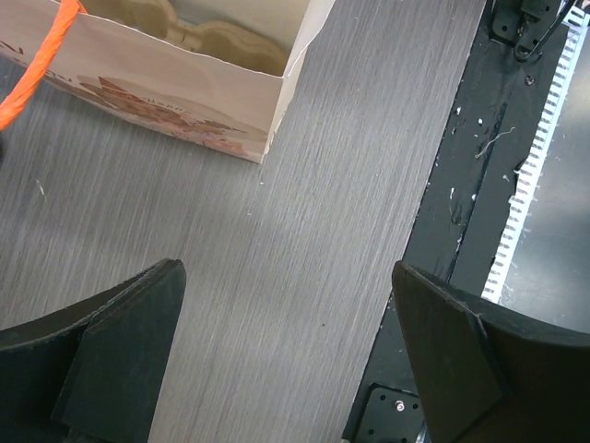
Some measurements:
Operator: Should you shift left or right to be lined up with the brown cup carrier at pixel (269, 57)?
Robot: Left
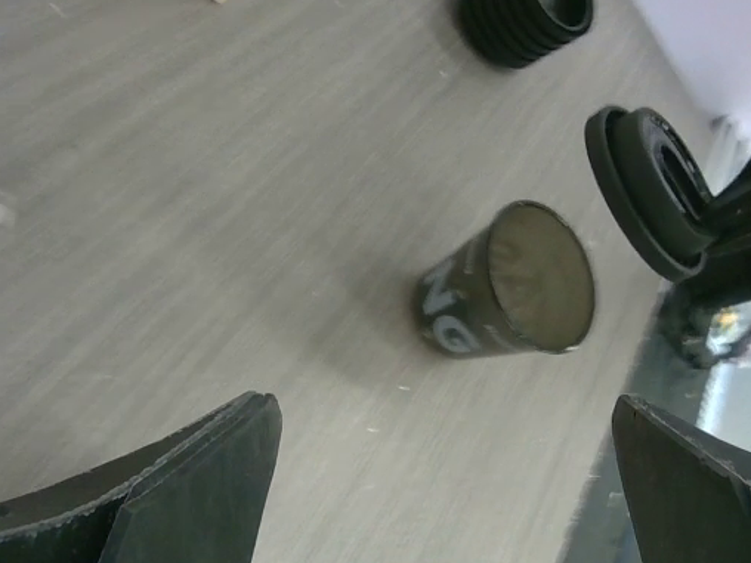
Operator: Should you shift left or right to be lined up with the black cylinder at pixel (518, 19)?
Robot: Right
